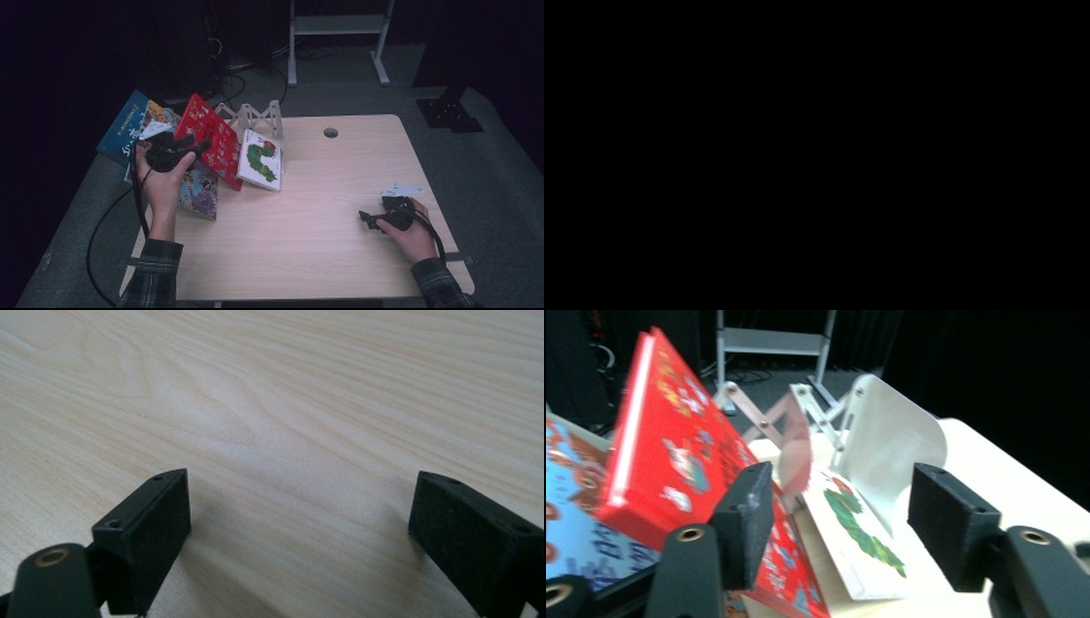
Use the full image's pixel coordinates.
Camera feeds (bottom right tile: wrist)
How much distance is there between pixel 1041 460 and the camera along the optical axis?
1227mm

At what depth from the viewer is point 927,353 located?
156.3cm

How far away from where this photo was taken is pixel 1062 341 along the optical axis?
112.9cm

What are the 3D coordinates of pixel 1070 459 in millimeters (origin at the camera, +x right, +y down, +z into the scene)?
(1034, -19, 1133)

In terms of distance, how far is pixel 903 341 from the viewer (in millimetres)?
1511

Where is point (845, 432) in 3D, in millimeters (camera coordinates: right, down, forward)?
(38, -43, 383)

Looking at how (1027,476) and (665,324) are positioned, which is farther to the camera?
(665,324)

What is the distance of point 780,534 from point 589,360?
1388 millimetres

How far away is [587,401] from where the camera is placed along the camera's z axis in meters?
1.236

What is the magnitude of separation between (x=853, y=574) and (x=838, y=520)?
61 mm

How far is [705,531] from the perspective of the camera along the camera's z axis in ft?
0.211

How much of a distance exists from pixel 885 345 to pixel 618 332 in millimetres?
2048

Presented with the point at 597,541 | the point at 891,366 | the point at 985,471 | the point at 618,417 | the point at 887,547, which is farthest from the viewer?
the point at 891,366

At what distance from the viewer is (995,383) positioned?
1.384m

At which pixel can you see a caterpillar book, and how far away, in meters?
(857, 534), 0.285 meters

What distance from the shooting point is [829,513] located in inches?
11.00

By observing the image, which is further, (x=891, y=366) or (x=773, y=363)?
(x=773, y=363)

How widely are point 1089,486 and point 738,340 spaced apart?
76.16 inches

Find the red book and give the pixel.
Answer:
[667, 458]
